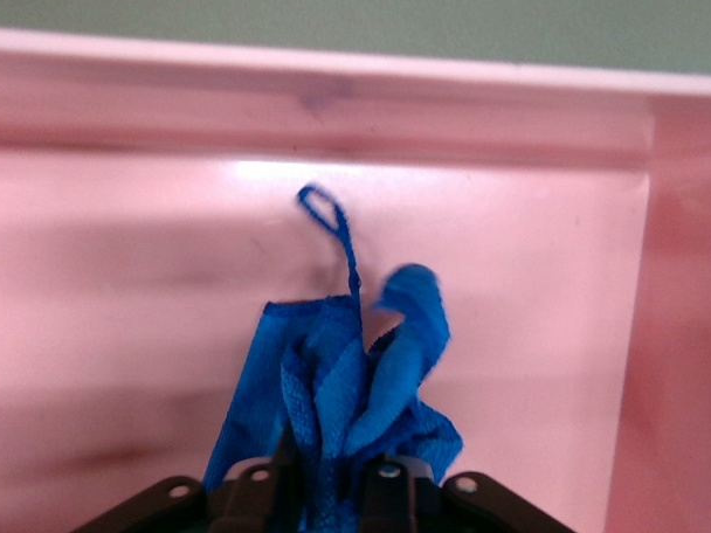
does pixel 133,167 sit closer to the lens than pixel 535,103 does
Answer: No.
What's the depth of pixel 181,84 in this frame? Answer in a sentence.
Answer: The depth is 9.3 cm.
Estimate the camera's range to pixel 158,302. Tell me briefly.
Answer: 17.8 cm from the camera.
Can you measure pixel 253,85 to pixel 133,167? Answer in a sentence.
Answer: The distance is about 9.9 cm.
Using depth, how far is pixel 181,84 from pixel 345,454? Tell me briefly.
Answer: About 10.0 cm, straight-line.
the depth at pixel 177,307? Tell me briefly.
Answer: About 17.9 cm.
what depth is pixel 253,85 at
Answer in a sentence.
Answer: The depth is 9.2 cm.
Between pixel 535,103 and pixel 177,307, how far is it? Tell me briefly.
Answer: ~14.6 cm
